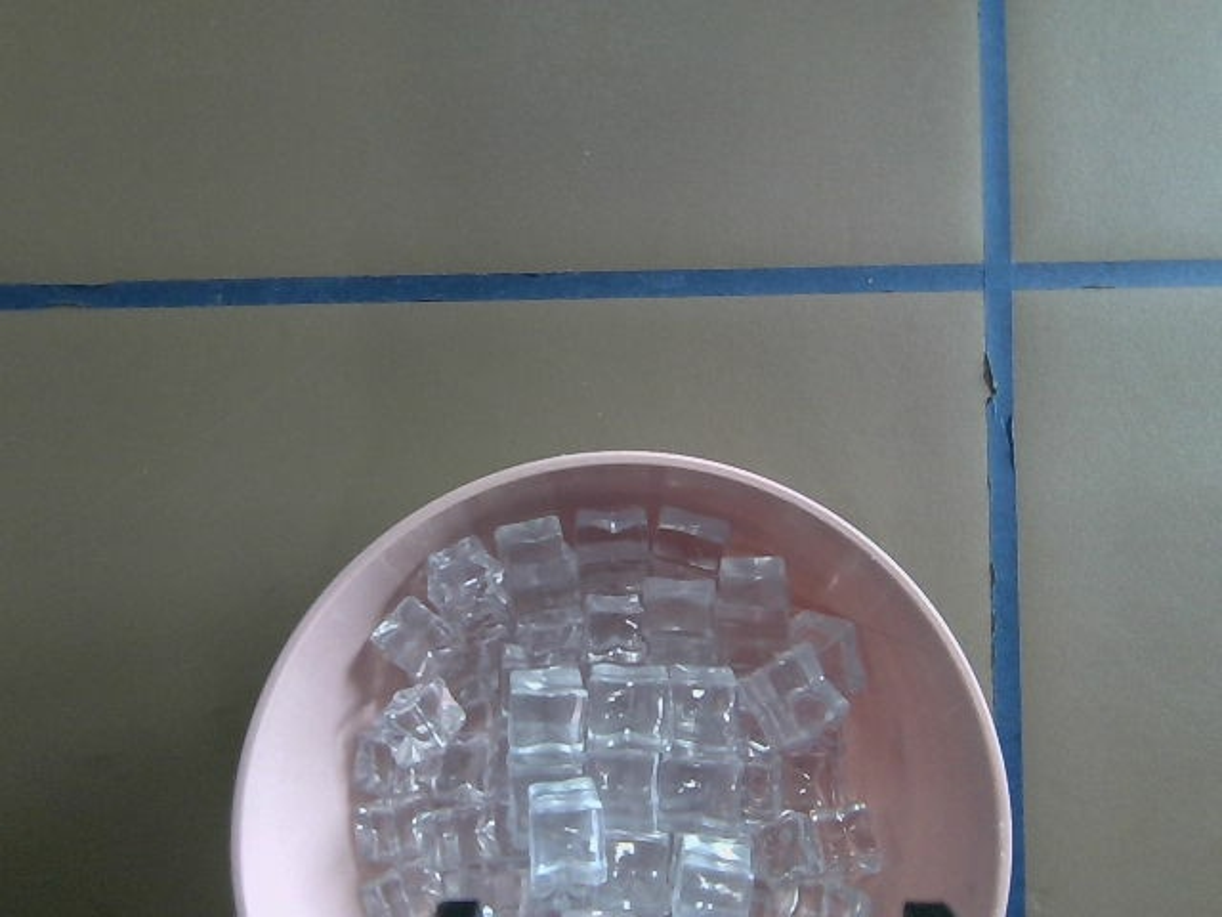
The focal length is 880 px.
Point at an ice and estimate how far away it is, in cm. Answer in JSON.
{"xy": [566, 807], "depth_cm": 26.7}
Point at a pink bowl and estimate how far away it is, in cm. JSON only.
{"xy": [927, 772], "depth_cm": 26.1}
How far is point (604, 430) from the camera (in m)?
0.33
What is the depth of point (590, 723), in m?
0.27
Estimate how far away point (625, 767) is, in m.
0.27
